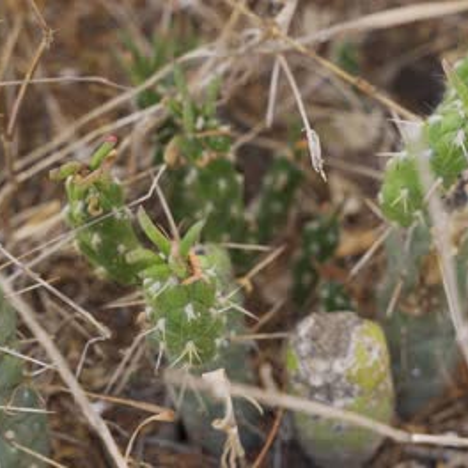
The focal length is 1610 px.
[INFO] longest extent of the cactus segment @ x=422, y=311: 8.0 cm
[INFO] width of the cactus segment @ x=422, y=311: 3.3 cm
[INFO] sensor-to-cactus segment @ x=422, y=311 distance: 59.9 cm
